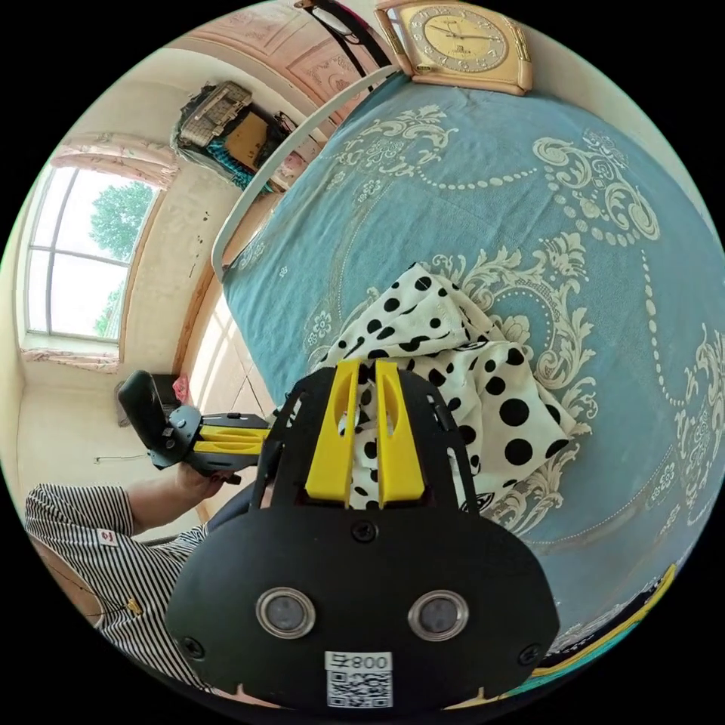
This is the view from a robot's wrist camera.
<question>closest to cam between the surface at <499, 200> and the surface at <202, 347>?
(A) the surface at <202, 347> (B) the surface at <499, 200></question>
<answer>(B) the surface at <499, 200></answer>
<question>which is nearer, the surface at <405, 282> or the surface at <245, 208>
(A) the surface at <245, 208> (B) the surface at <405, 282></question>
<answer>(B) the surface at <405, 282></answer>
<question>If you measured from the camera, how much farther would the surface at <214, 303> be than the surface at <447, 233>?
(A) 199 cm (B) 583 cm (C) 341 cm</question>
<answer>(A) 199 cm</answer>
